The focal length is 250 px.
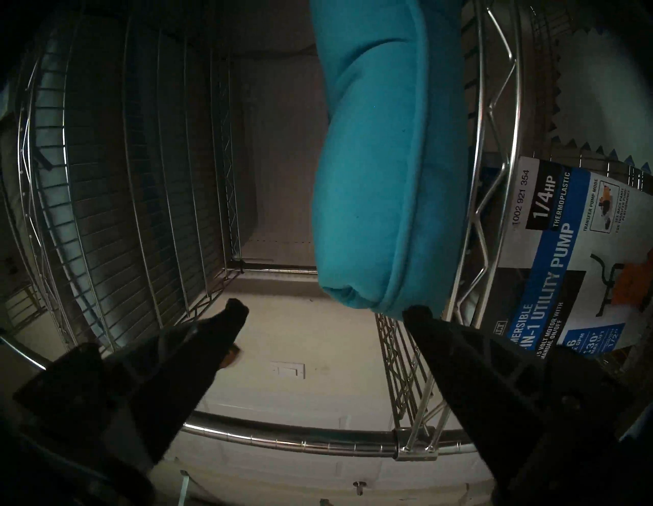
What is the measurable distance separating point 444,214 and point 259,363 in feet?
2.888

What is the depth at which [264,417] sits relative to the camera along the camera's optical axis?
977 mm

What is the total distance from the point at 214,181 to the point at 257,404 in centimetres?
87.6

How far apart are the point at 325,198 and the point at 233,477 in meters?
1.788

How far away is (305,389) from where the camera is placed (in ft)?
2.877

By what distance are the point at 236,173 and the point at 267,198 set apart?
124 millimetres

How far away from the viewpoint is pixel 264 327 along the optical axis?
0.793m

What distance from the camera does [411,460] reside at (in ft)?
0.687

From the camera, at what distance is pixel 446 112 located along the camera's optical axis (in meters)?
0.105

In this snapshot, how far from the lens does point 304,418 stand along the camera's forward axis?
3.147ft

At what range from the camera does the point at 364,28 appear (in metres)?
0.106

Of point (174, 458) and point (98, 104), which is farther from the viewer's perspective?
point (174, 458)

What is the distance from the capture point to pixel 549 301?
197 mm

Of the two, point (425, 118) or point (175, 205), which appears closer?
point (425, 118)

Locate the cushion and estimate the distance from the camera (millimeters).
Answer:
(375,176), 115 millimeters

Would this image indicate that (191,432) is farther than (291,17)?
No

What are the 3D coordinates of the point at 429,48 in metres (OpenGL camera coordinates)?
(0.046, 0.089, -0.095)

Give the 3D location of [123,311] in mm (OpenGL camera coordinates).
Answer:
(-269, -81, -297)
